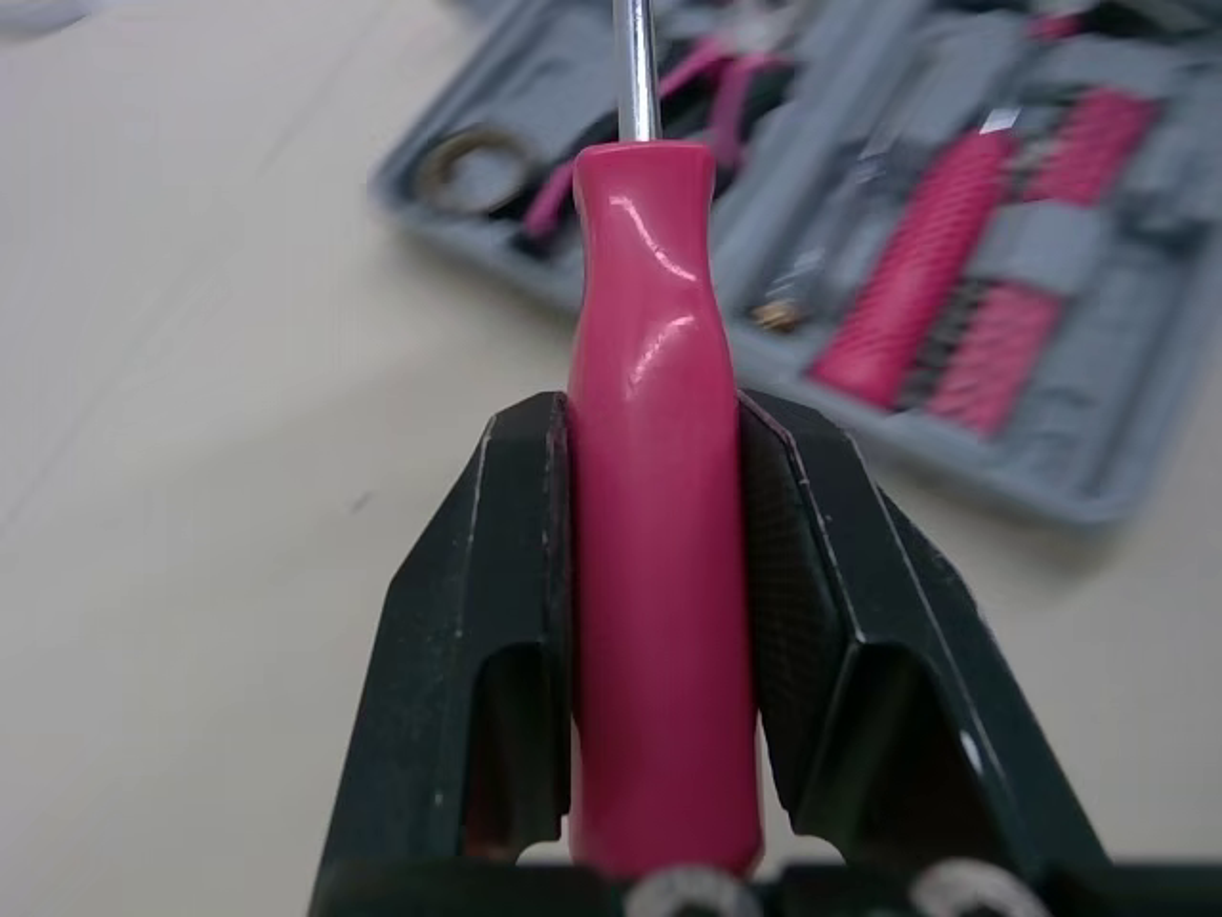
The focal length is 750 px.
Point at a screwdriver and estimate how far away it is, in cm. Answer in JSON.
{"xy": [663, 711], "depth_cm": 7.3}
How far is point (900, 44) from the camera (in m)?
0.283
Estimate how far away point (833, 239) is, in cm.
24.1
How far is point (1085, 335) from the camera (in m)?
0.210
